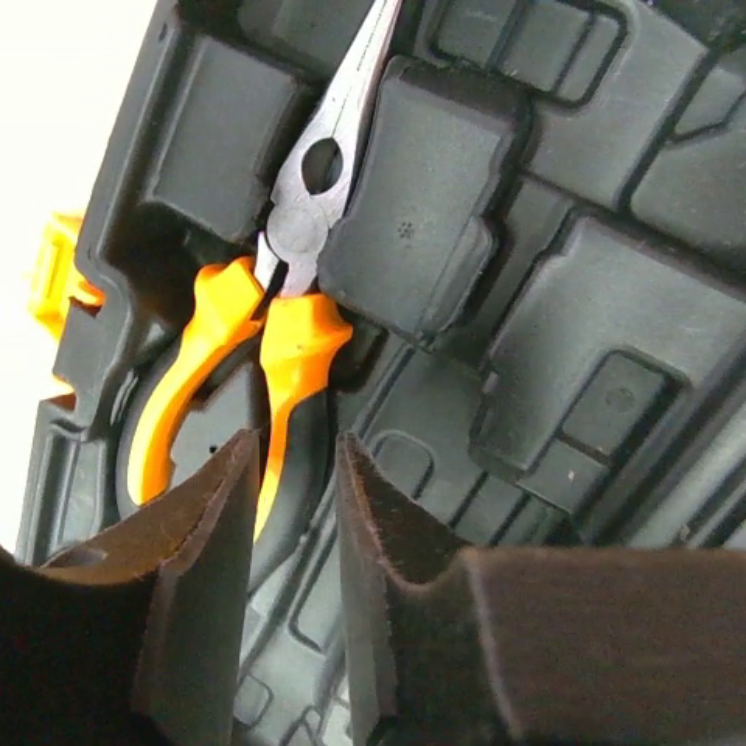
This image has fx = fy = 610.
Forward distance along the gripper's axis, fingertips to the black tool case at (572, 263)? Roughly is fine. Roughly 10 mm ahead of the tips.
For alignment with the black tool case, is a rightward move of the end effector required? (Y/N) Y
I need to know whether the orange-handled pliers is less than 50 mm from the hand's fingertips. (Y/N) Y
